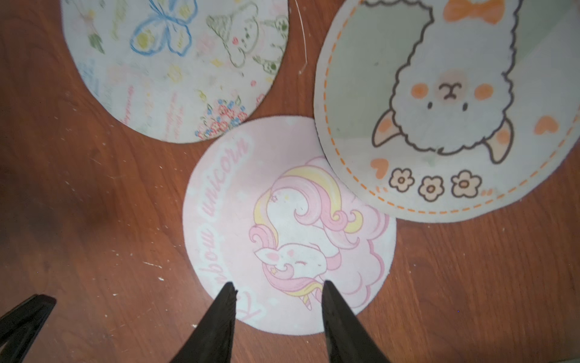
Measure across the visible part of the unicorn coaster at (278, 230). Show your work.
Actual size ≈ 15.3 cm
Opposite edges: (207, 292), (341, 182)
Size in the image = √((341 - 207)² + (292 - 182)²) = 173 px
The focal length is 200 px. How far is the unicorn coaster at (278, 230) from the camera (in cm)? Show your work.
Distance from the camera = focal length × actual size / size in the image = 200 × 15.3 / 173 = 17.7 cm
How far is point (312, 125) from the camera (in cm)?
15.7
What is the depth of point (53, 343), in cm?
22.3
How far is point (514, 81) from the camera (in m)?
0.14
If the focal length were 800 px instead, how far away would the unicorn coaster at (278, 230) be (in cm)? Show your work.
Distance from the camera = focal length × actual size / size in the image = 800 × 15.3 / 173 = 70.8 cm
